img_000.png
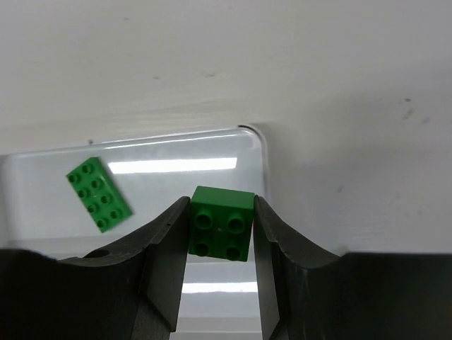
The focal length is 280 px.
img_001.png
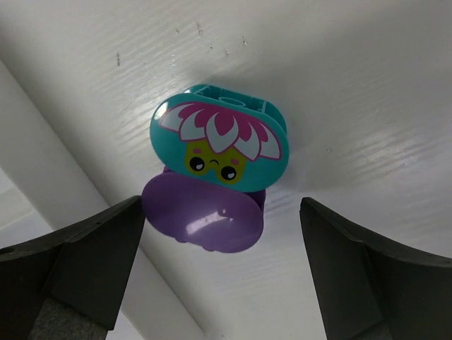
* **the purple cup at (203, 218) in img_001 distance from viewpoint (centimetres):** 13
